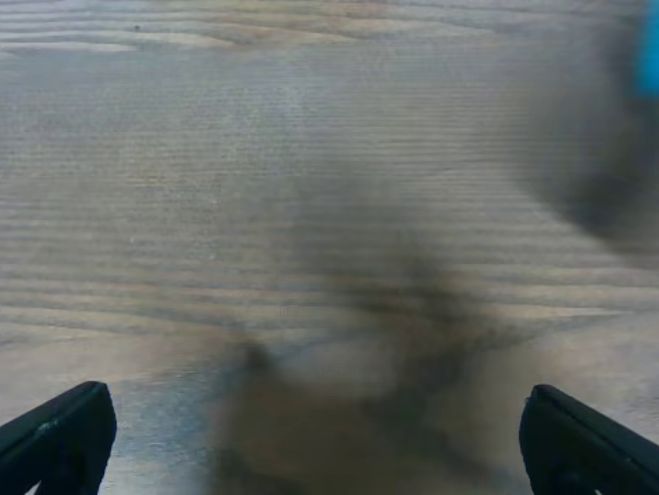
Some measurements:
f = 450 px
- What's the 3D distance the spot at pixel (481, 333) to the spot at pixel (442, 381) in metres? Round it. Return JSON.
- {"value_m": 0.03}
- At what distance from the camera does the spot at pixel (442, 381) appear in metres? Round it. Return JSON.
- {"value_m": 0.17}
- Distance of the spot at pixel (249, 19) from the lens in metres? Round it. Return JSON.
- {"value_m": 0.28}
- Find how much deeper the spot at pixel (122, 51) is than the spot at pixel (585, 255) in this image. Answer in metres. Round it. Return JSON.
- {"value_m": 0.06}
